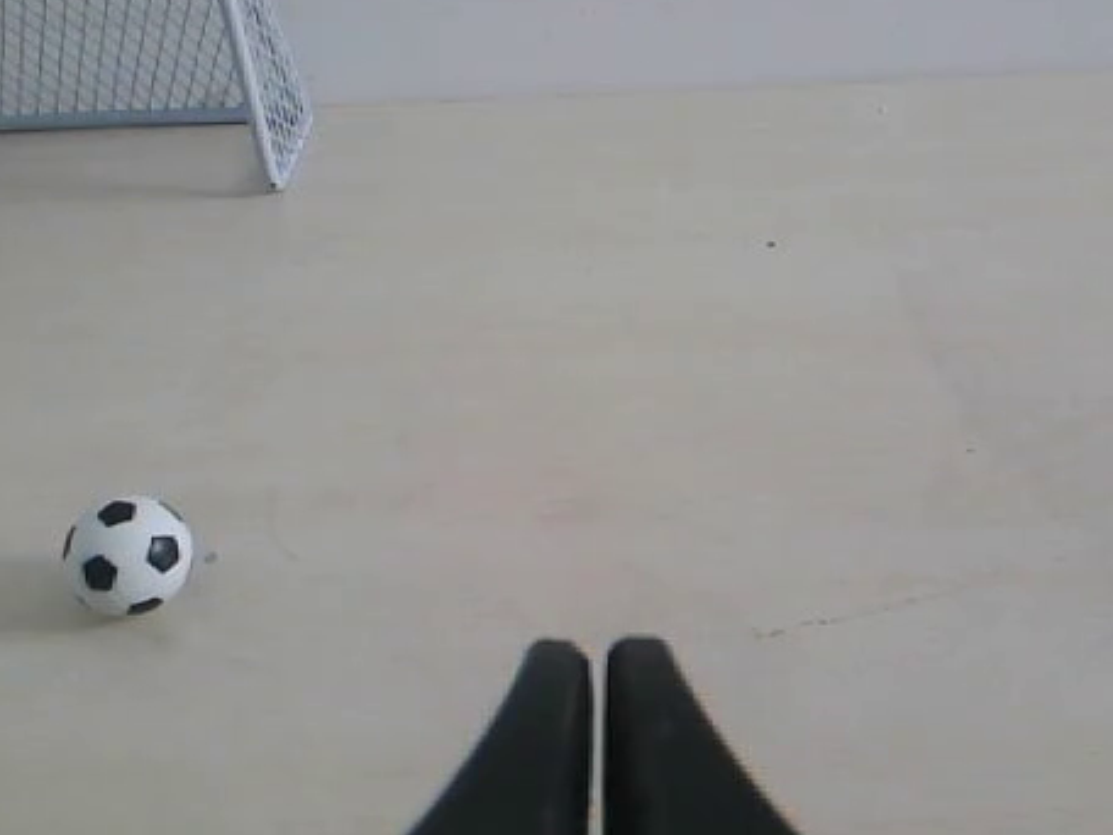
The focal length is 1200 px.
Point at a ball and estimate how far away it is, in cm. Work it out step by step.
Position in the image: (130, 557)
Opposite edges: (105, 499), (153, 609)
Span in pixels = sqrt((153 - 105)^2 + (609 - 499)^2) = 120 px
Real span ≈ 3.5 cm
Depth = focal length * real span / span in pixels = 1200 * 3.5 / 120 = 35.0 cm
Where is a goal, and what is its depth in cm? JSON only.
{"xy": [67, 32], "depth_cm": 61.8}
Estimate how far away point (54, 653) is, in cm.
35.3
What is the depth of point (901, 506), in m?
0.38
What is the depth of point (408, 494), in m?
0.40
